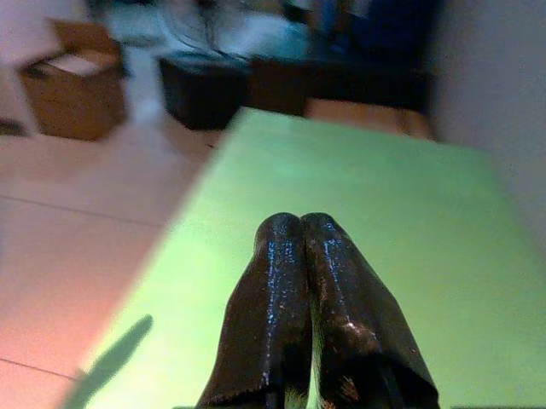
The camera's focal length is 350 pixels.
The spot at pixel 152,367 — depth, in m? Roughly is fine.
0.29 m

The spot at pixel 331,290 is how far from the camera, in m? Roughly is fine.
0.07 m

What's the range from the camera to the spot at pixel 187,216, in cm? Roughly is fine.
44 cm

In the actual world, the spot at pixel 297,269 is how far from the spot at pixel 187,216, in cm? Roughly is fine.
39 cm

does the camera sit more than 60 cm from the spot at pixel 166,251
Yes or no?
No

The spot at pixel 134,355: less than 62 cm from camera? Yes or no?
Yes

